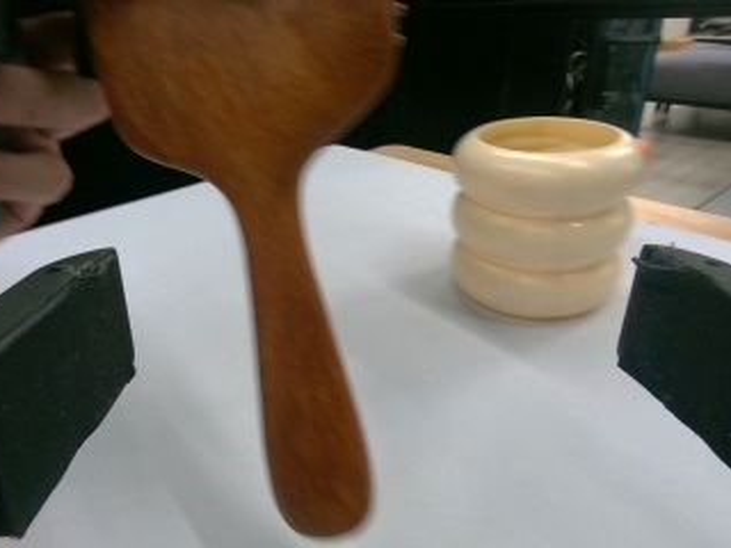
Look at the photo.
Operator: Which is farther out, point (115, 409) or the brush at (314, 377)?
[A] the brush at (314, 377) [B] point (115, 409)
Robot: [B] point (115, 409)
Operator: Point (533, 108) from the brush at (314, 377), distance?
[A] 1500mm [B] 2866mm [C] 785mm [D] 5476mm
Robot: [A] 1500mm
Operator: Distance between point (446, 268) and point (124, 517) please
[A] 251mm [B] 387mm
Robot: [A] 251mm
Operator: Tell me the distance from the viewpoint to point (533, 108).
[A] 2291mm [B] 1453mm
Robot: [B] 1453mm
